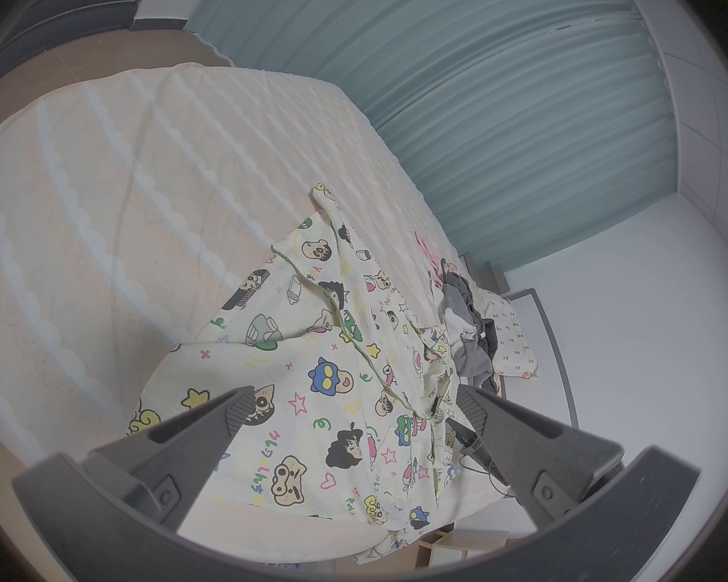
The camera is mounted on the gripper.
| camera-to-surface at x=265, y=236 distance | 24.6 centimeters. |
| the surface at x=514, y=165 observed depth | 115.3 centimeters. |
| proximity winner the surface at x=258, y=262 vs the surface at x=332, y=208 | The surface at x=258, y=262. |
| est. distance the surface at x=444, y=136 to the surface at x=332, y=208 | 127.9 centimeters. |
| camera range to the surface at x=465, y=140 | 110.8 centimeters. |
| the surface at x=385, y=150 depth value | 96.4 centimeters. |
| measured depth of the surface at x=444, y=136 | 112.3 centimeters. |
